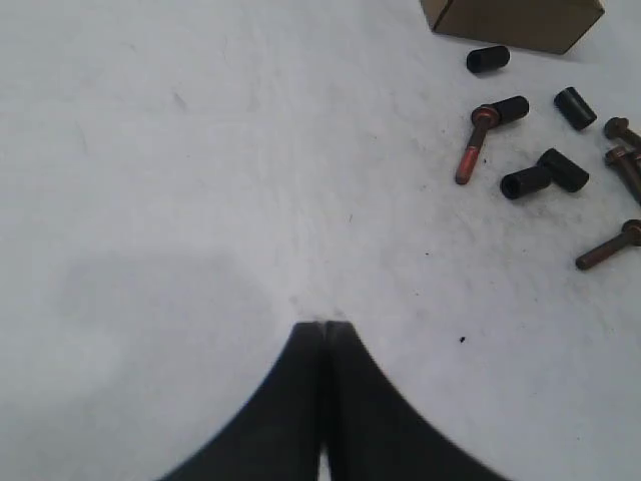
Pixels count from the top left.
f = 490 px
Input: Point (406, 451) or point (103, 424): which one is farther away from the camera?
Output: point (103, 424)
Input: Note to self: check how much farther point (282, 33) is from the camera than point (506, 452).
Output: 94 millimeters
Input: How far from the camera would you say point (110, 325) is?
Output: 208 millimeters
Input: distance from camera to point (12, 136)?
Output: 233 millimeters
